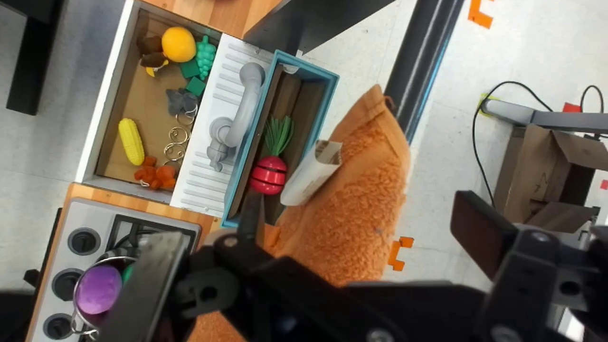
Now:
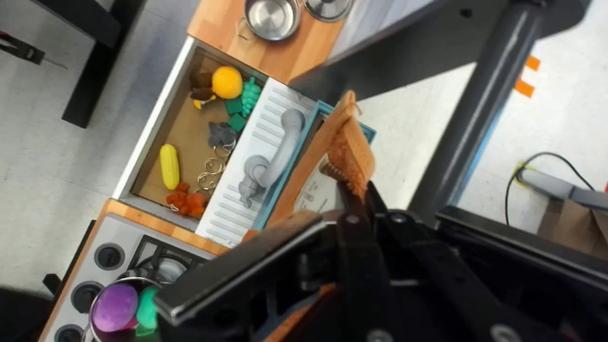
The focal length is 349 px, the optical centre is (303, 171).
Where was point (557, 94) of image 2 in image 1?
[515, 22]
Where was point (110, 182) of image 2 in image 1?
[74, 168]
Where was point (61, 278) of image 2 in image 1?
[39, 271]
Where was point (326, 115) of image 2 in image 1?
[286, 65]
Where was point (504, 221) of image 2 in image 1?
[473, 154]
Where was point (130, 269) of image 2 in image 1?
[108, 250]
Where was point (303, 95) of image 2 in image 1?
[261, 49]
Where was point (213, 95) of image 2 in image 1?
[166, 60]
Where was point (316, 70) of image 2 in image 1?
[269, 17]
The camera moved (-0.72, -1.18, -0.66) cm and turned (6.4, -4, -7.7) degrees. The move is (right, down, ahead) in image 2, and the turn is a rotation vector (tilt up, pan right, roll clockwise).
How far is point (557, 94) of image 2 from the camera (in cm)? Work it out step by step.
In image 1: (515, 22)
Lens distortion: small
Without the rotation = (515, 22) rotated by (-6.4, 4, 7.7) degrees = (557, 91)
Shift in y = 91 - 94 = -3 px, too small to triangulate
Depth ~ 152.2 cm
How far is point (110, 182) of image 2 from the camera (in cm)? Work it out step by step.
In image 1: (74, 168)
Lens distortion: small
Without the rotation = (74, 168) rotated by (-6.4, 4, 7.7) degrees = (107, 178)
Shift in y = 178 - 182 = -4 px, too small to triangulate
Depth ~ 114.4 cm
